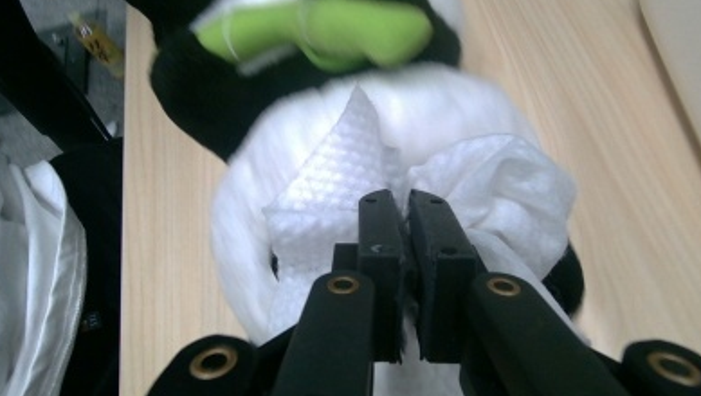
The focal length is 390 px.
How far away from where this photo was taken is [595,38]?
0.26 meters

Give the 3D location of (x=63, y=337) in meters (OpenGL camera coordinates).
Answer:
(-0.208, -0.102, -0.289)

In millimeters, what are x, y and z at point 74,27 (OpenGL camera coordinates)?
(-716, 443, -1022)

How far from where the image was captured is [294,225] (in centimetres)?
10.6

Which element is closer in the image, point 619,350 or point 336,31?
point 336,31

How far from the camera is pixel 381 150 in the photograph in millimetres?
121

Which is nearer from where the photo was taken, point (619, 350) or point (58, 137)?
point (619, 350)

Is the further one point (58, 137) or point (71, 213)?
point (58, 137)

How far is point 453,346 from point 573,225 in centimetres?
16.9

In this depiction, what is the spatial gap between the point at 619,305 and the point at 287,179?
17.8 cm

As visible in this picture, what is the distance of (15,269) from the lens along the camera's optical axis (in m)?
0.28

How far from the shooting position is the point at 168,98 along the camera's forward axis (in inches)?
5.98

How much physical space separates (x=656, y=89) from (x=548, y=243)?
20.6 cm

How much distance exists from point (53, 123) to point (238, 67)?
47.2 cm

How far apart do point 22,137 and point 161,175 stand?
1219 mm

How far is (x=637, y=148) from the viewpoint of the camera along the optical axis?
22.3 cm

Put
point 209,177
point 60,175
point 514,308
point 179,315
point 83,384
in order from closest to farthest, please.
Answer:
point 514,308 < point 179,315 < point 209,177 < point 83,384 < point 60,175

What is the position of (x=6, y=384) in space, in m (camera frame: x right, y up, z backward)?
(-0.224, -0.121, -0.262)

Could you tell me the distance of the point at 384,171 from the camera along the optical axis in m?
0.12

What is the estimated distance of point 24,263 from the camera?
28.8cm

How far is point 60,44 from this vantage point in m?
1.22

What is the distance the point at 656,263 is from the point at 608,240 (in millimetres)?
25

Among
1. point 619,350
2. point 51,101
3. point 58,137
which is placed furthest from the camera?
point 58,137
